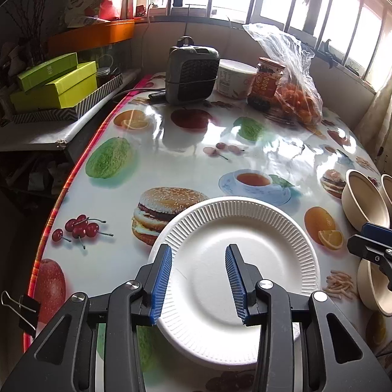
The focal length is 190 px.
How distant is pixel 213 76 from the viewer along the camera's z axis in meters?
0.34

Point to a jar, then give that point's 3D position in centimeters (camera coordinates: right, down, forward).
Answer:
(268,81), at (16.6, -26.7, 34.9)

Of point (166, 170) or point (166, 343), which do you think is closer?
point (166, 343)

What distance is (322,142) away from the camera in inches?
14.87

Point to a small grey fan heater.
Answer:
(192,76)

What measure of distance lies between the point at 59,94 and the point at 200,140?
0.34 meters

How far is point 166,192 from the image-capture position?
235 millimetres

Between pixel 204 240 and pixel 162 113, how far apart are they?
0.28 metres

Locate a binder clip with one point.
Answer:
(21,308)

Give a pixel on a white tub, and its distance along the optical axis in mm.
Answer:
[234, 78], 385 mm

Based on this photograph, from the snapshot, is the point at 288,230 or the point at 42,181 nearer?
the point at 288,230

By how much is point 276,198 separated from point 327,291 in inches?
5.98

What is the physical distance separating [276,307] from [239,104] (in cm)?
46.0

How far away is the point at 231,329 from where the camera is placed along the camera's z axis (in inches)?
5.36

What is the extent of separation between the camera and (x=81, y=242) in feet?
0.59

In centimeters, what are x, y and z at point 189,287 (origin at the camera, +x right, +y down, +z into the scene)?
(-0.7, 8.7, 16.3)

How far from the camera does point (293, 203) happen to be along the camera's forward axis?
0.806 ft

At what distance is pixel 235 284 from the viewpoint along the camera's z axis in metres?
0.09

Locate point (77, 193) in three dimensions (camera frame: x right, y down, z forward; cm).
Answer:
(-16.4, -0.6, 21.9)

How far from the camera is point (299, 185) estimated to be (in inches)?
10.62
